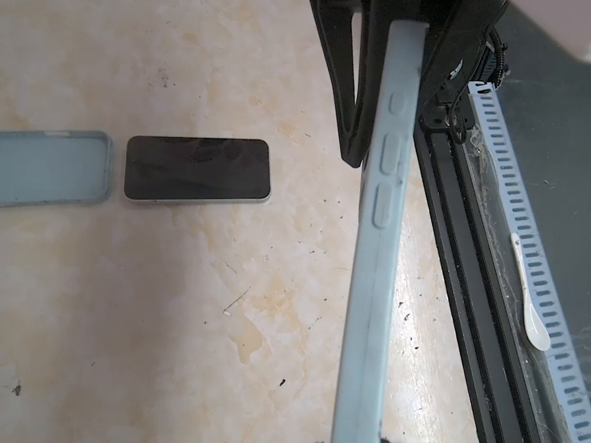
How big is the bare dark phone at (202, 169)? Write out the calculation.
Real span: about 14.8 cm
Edges: (125, 167), (269, 172)
Span in the image = sqrt((269 - 125)^2 + (172 - 167)^2) = 144 px
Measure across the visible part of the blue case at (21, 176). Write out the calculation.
Real span: about 7.7 cm
Edges: (21, 131), (21, 204)
Span in the image = 204 - 131 = 73 px
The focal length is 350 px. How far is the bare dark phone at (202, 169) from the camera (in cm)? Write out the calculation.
Distance from the camera = focal length * real span / span in the image = 350 * 14.8 / 144 = 36.0 cm
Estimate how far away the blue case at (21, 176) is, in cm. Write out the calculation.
Distance from the camera = focal length * real span / span in the image = 350 * 7.7 / 73 = 36.9 cm
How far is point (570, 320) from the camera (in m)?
0.402
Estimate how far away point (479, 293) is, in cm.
39.8
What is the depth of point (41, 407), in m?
0.304
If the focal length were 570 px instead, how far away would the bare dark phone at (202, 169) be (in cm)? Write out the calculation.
Distance from the camera = focal length * real span / span in the image = 570 * 14.8 / 144 = 58.6 cm
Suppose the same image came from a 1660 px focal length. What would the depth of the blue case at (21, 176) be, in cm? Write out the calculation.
Distance from the camera = focal length * real span / span in the image = 1660 * 7.7 / 73 = 175.1 cm
